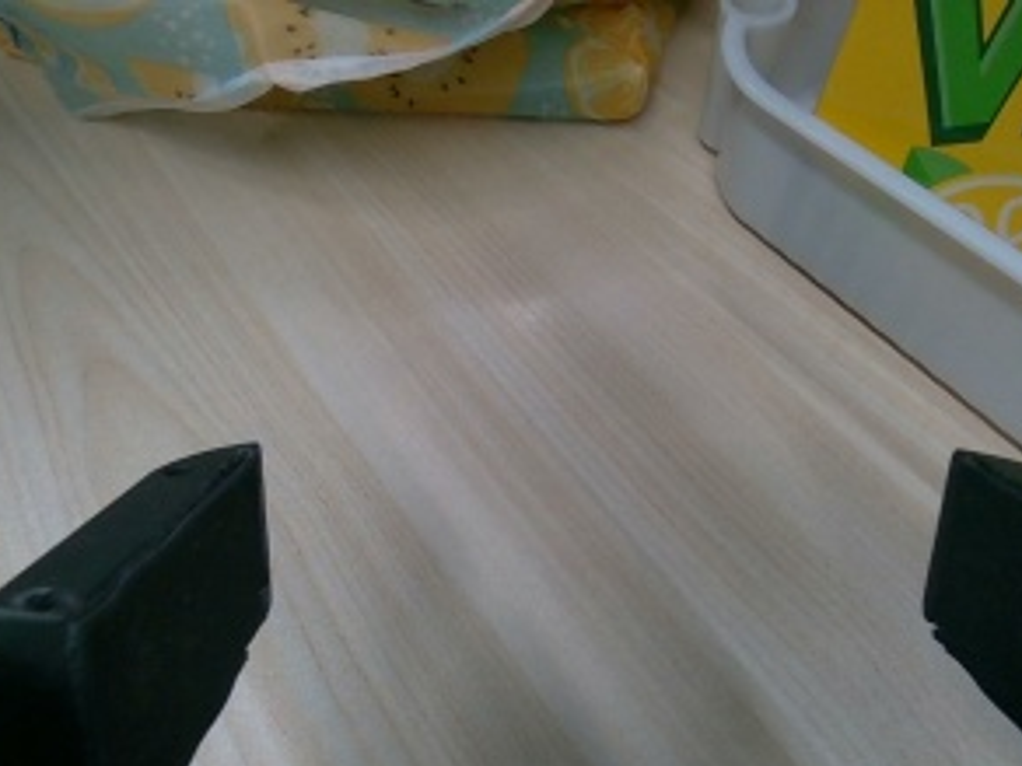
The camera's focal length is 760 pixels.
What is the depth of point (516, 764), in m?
0.127
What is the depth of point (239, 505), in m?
0.080
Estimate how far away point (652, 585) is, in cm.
14.0
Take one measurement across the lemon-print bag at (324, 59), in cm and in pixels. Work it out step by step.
Real span ≈ 15.7 cm
Endpoints: (26, 59), (656, 59)
Span in the image = 656 − 26 = 630 px
